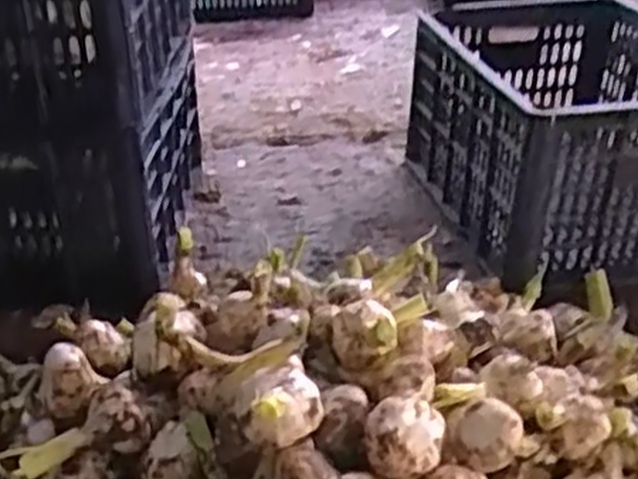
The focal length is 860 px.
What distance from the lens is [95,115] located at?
3.182ft

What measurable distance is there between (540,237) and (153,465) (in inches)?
23.95

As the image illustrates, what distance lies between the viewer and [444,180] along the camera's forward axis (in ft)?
4.26

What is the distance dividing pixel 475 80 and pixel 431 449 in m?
0.73

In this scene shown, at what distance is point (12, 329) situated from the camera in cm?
99.1

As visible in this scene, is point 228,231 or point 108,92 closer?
point 108,92

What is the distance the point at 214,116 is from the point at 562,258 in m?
1.03

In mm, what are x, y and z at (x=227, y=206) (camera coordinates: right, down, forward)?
(-143, -51, 1334)

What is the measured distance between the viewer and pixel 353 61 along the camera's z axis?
2150 millimetres

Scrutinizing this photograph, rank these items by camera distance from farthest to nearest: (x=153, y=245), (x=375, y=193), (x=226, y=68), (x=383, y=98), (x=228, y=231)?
(x=226, y=68) > (x=383, y=98) > (x=375, y=193) > (x=228, y=231) > (x=153, y=245)

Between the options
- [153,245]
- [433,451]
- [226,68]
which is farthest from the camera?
[226,68]

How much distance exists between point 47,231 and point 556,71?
0.87 metres

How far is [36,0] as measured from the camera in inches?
35.60

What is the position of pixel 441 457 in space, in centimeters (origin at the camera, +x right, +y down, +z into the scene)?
(8.1, 14.6, 57.4)

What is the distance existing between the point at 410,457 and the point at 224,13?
219.9 cm

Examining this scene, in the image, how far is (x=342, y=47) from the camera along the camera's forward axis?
88.53 inches

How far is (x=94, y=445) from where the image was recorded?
1.980 ft

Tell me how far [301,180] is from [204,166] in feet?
0.61

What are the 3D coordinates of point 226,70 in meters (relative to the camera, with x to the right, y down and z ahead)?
(-0.231, -0.410, 2.127)

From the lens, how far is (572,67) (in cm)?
146.6

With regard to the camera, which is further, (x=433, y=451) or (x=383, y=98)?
(x=383, y=98)

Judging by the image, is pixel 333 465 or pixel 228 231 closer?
pixel 333 465

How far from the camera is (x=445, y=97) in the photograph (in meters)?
1.33
